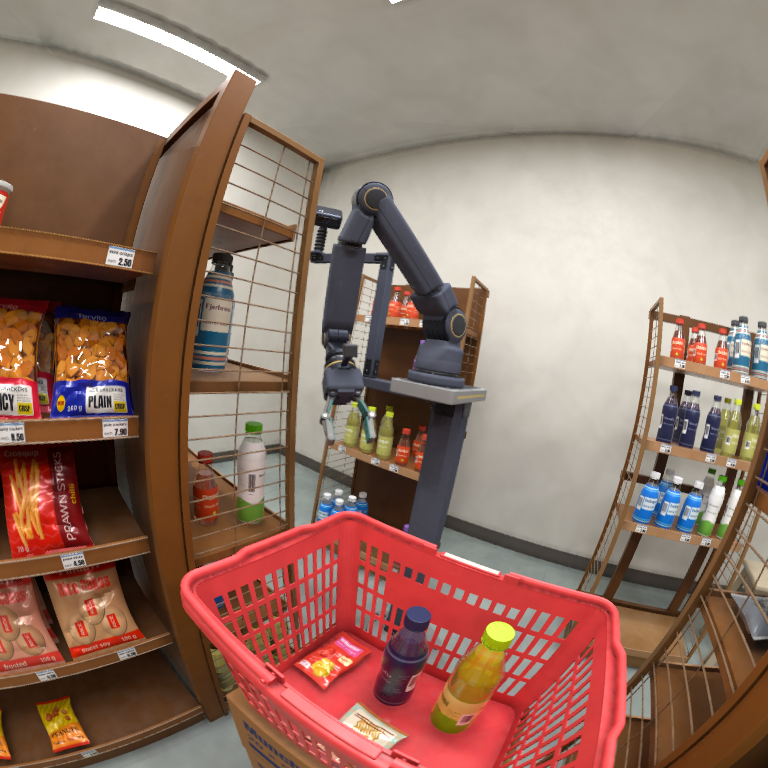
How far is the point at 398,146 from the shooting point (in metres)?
2.177

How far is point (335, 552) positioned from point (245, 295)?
6.299ft

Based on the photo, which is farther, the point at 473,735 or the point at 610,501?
the point at 610,501

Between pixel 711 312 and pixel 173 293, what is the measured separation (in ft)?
7.220

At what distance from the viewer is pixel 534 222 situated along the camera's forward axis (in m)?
1.708

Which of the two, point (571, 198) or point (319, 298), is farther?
point (319, 298)

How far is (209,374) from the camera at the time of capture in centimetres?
55.8

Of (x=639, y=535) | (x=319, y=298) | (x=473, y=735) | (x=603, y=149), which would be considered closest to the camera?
(x=473, y=735)

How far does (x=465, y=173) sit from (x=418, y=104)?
58.4cm

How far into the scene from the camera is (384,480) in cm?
177.3

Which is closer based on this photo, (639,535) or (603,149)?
(639,535)

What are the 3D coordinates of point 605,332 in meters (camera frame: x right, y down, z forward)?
(1.193, -0.277, 1.514)

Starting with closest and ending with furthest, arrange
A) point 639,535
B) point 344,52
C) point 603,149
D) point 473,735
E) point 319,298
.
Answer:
point 473,735 < point 639,535 < point 344,52 < point 603,149 < point 319,298

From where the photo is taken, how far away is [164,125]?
55.27 inches

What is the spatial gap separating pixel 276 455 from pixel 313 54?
9.982 feet

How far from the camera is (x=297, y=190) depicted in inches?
98.37

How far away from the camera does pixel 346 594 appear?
53.2 centimetres

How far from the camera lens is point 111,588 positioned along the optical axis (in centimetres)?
42.3

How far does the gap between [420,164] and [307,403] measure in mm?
2103

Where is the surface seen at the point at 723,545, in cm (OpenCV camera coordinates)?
(46.4, 22.1, 24.6)

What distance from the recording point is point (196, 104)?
1.512 metres

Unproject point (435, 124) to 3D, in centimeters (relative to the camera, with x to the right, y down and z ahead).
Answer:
(35.7, -180.1, 181.5)

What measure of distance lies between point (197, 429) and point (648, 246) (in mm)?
3179
